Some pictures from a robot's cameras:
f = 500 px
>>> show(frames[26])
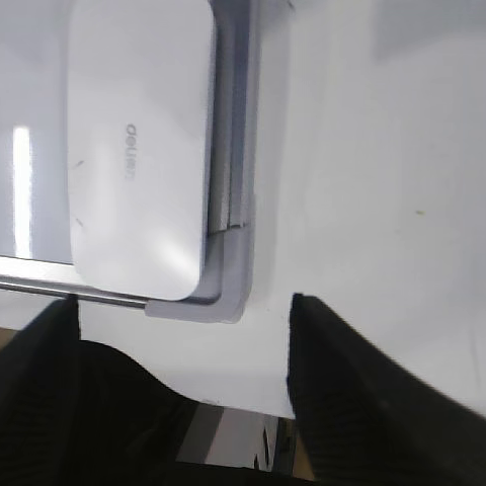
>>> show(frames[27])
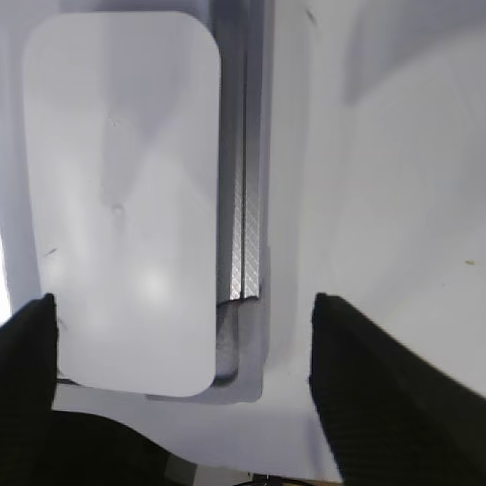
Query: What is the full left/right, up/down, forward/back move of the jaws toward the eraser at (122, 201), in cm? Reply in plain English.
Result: 1.8cm to the left, 1.5cm up and 4.6cm forward in the gripper frame.
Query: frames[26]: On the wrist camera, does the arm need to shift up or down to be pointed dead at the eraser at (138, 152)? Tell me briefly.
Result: Should be up.
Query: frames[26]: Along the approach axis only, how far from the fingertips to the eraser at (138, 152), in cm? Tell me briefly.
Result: 10.1cm forward.
